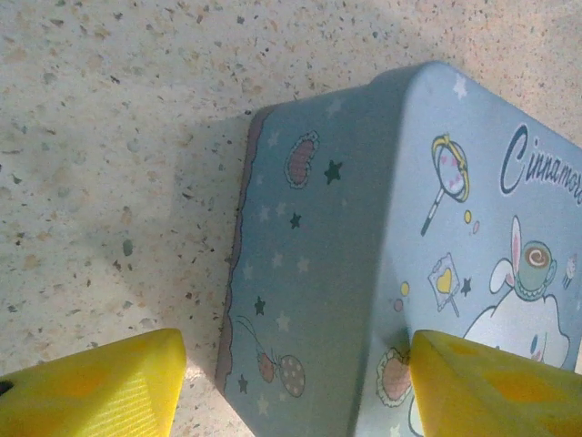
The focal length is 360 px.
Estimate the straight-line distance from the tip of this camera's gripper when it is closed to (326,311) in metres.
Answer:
0.01

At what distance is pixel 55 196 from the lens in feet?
0.34

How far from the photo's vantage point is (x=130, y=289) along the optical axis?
0.12 metres

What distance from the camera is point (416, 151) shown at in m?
0.08

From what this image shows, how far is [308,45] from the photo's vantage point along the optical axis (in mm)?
150

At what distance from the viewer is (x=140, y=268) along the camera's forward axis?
0.12m

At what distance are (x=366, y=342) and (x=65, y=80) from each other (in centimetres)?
11.0

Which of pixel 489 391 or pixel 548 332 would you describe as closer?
pixel 489 391

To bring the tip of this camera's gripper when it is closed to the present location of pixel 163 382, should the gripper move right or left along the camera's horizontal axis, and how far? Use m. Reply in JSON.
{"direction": "left", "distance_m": 0.031}

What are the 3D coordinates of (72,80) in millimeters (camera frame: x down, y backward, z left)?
(-40, -103, 64)

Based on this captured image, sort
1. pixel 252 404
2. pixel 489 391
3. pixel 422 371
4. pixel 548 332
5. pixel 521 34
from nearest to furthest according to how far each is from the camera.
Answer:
pixel 489 391
pixel 422 371
pixel 252 404
pixel 548 332
pixel 521 34

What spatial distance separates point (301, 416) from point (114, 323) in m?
0.07

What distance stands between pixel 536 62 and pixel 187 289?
1.023 feet

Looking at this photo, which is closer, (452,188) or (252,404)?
(452,188)

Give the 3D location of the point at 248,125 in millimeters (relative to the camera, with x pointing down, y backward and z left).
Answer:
(-36, -138, 17)

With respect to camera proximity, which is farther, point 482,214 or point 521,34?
point 521,34

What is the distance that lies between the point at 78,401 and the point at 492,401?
6.9 centimetres

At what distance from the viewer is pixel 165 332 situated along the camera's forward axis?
3.36 inches

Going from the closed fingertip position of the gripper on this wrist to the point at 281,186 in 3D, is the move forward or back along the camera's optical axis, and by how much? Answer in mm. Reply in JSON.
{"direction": "forward", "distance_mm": 20}

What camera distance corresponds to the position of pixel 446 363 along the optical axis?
0.239 ft

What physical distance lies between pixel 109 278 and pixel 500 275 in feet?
0.42

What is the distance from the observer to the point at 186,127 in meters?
0.12

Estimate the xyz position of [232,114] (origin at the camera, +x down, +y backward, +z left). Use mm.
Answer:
(-39, -134, 22)

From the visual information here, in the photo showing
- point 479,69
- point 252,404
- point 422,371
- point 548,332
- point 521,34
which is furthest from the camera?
point 521,34

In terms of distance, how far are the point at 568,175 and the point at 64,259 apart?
18.1cm

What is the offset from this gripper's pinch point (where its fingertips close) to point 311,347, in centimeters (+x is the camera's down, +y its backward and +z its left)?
(0.1, -0.2, -0.4)

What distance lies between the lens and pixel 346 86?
0.17 meters
